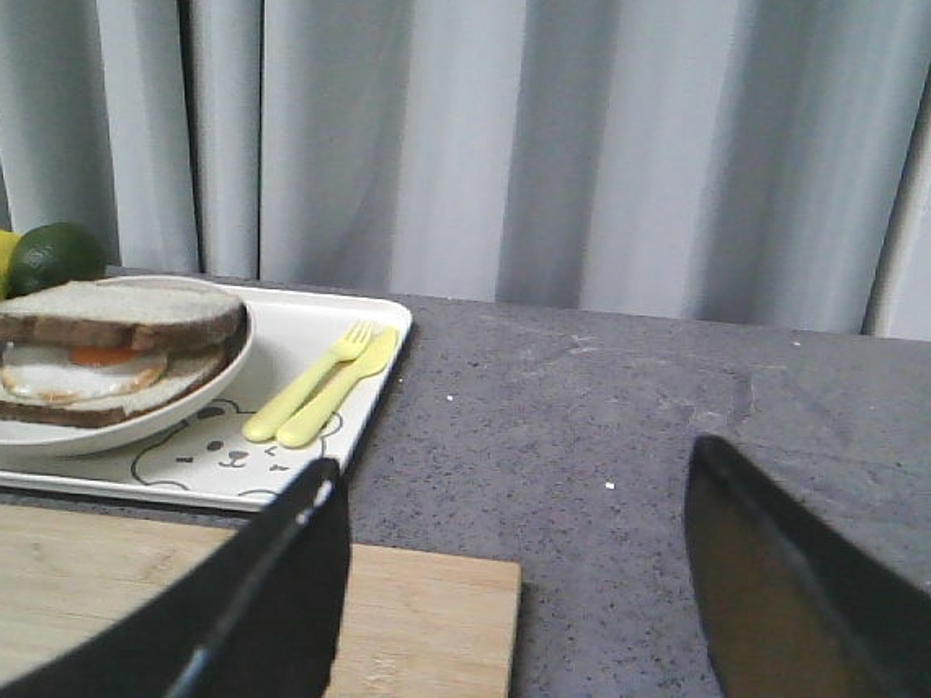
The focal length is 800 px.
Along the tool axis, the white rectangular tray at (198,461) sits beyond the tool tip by 12.6 in.
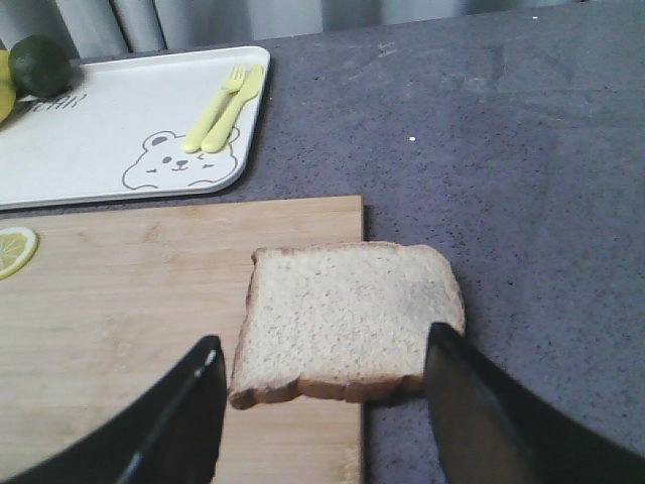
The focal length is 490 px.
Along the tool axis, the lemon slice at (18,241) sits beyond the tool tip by 11.4 in.
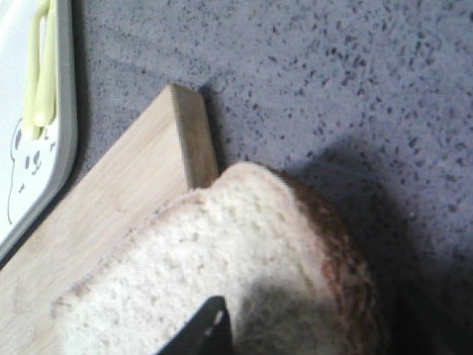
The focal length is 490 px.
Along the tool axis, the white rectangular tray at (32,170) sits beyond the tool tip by 9.2 in.
